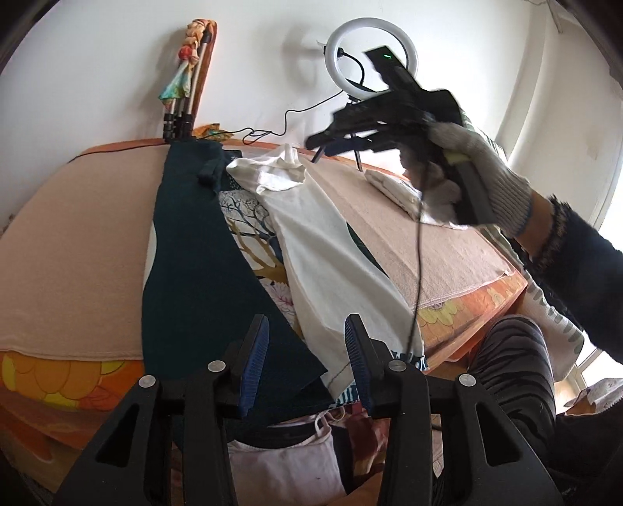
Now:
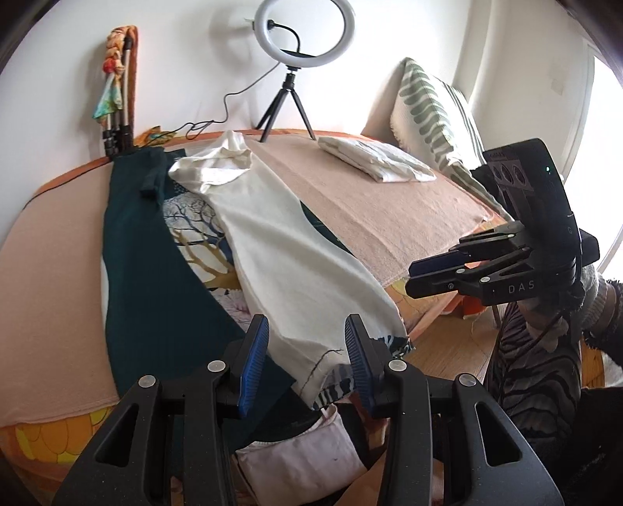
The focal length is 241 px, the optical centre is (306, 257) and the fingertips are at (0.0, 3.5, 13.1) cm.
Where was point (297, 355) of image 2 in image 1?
[337, 345]
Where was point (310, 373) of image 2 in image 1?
[346, 363]
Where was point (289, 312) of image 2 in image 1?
[327, 312]
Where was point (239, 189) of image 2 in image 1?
[291, 198]
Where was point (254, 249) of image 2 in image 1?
[302, 253]
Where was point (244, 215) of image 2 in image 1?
[296, 221]
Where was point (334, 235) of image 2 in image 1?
[373, 257]
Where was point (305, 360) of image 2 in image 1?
[344, 350]
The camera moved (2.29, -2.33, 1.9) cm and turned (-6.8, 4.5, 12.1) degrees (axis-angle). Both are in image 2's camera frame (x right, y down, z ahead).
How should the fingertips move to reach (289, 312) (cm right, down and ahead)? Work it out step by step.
Match in image 1: (327, 312)
Lens distortion: small
Without the rotation = (327, 312) rotated by (6.8, -4.5, -12.1) degrees = (316, 279)
Disparity in y = 279 - 312 = -33 px
Pixels from centre = 279 - 257 = 22 px
Depth = (focal length * move down - pixels from centre * move ahead) / disparity = (241 * (-2.33) - 22 * 1.9) / (-33) = (-561.53 - 41.8) / (-33) = -603.33 / (-33) = 18.3 cm
Right of the camera = (x - centre x) * depth / focal length = (289 - 306) * 18.3 / 241 = -1.3 cm
Down from the camera = (y - centre y) * depth / focal length = (312 - 257) * 18.3 / 241 = 4.2 cm
From the fingertips = (right, down, depth) - fingertips = (-1.3, 4.2, 18.3) - (0.0, 3.5, 13.1) = (-1.3, 0.7, 5.2) cm
If I closed now, would that point be between the fingertips? no
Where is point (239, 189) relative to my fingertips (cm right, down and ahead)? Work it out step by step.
Match in image 1: (291, 198)
Lens distortion: too large to triangulate
Depth: about 31.9 cm
Right of the camera: about -9.4 cm
Down from the camera: about -9.6 cm
From the fingertips = (right, down, depth) - fingertips = (-9.4, -9.6, 31.9) - (0.0, 3.5, 13.1) = (-9.4, -13.1, 18.8) cm
If I closed now, would that point be between the fingertips? no
